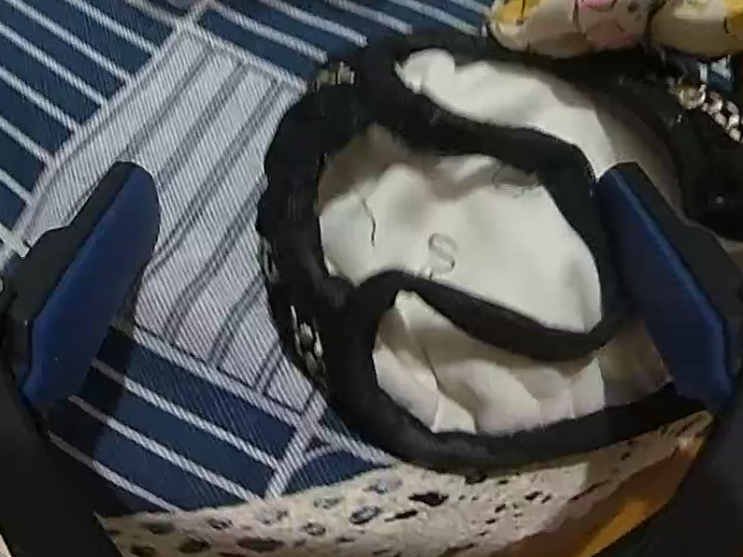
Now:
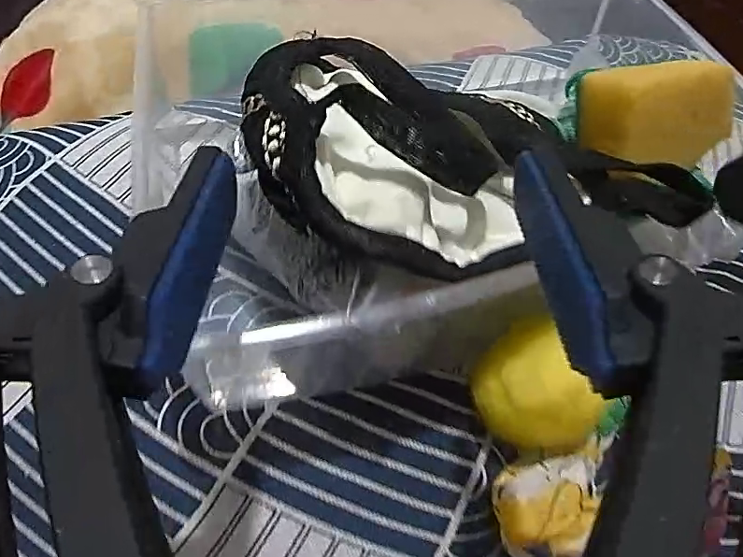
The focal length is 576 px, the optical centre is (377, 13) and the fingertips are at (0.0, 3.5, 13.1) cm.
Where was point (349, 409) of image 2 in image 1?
out of view
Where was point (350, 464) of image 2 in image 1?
[334, 15]
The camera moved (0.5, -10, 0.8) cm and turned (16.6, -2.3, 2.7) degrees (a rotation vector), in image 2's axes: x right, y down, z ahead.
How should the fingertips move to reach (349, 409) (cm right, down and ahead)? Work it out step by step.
Match in image 1: out of view, so can't triangulate
Depth by eye ≈ 16.3 cm
Right of the camera ≈ -1.0 cm
Down from the camera ≈ 13.6 cm
From the fingertips = (right, down, depth) − fingertips = (-1.0, 13.6, 16.3) − (0.0, 3.5, 13.1) = (-1.0, 10.1, 3.2) cm
Is that point where the fingertips would close? no
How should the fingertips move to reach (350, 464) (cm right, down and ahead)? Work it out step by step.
Match in image 1: (334, 15)
Lens distortion: too large to triangulate
Depth by eye ≈ 14.5 cm
Right of the camera ≈ -0.9 cm
Down from the camera ≈ 14.7 cm
From the fingertips = (right, down, depth) − fingertips = (-0.9, 14.7, 14.5) − (0.0, 3.5, 13.1) = (-0.9, 11.2, 1.4) cm
Is that point where the fingertips would close? no
